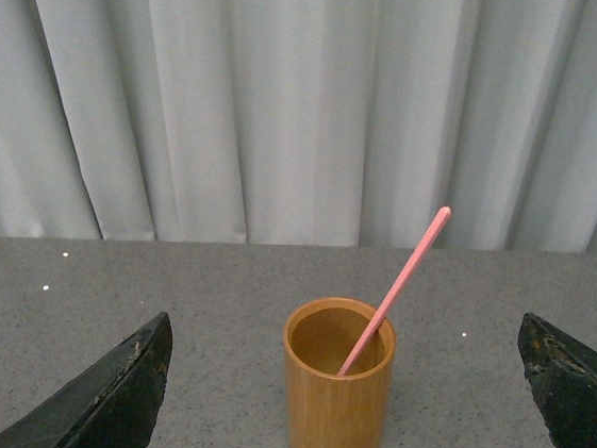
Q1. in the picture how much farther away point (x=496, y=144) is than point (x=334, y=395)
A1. Compared with point (x=334, y=395), point (x=496, y=144) is farther from the lens by 30.2 centimetres.

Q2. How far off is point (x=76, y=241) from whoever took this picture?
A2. The camera sees point (x=76, y=241) at a depth of 64.5 centimetres.

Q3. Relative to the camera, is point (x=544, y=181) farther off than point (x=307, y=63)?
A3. Yes

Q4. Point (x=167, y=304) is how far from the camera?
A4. The z-distance from the camera to point (x=167, y=304) is 52.4 centimetres.

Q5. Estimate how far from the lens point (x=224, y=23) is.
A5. Point (x=224, y=23) is at a depth of 49.9 centimetres.

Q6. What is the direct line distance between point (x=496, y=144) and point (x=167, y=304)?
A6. Measured in 3D, the distance from point (x=496, y=144) to point (x=167, y=304) is 49.0 centimetres.

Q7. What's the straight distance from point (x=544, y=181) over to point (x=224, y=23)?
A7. As the crow flies, point (x=544, y=181) to point (x=224, y=23) is 50.6 centimetres.

